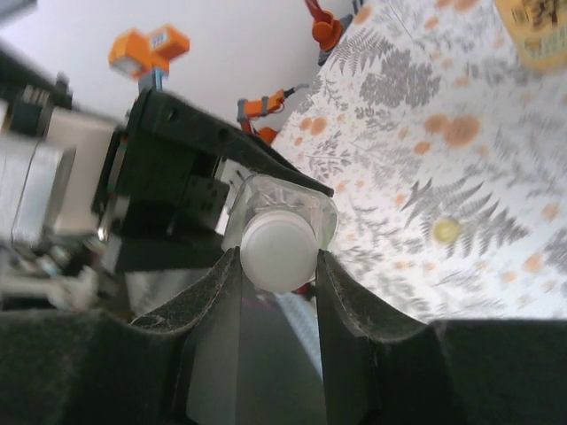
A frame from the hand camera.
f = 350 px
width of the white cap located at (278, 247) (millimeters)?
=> ~31 mm
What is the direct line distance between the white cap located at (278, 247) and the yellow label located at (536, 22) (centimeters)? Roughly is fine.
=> ~38 cm
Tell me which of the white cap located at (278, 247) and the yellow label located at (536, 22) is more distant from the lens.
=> The yellow label
